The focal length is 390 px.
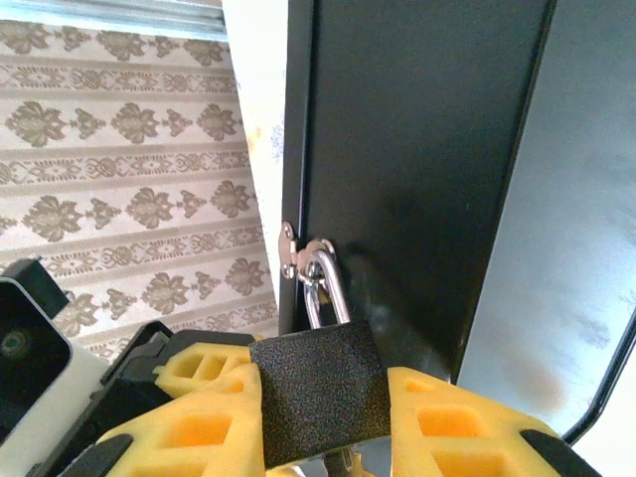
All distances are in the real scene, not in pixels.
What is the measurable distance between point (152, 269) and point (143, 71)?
335 mm

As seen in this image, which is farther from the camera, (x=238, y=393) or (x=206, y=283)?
(x=206, y=283)

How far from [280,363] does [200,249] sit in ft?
1.997

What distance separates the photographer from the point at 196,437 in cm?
7.2

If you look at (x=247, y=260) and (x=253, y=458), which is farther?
(x=247, y=260)

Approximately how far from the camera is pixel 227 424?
0.070 metres

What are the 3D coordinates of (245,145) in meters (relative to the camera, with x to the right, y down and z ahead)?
(-0.141, -0.174, 0.727)

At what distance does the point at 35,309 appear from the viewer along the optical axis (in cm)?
13.0

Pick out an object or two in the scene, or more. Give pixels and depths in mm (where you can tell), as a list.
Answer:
- silver shackle [326, 282]
- padlock [318, 396]: 86 mm
- hasp [293, 253]

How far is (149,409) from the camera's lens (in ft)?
0.499

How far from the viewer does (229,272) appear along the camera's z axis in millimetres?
686

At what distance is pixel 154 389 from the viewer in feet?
0.465

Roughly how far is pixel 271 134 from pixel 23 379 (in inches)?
18.62

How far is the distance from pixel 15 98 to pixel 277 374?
68.1cm

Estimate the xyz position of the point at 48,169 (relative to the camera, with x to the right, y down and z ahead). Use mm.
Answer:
(-404, -102, 569)

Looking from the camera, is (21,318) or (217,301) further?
(217,301)

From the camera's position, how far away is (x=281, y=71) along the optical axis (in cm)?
50.1

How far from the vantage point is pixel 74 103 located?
0.594m
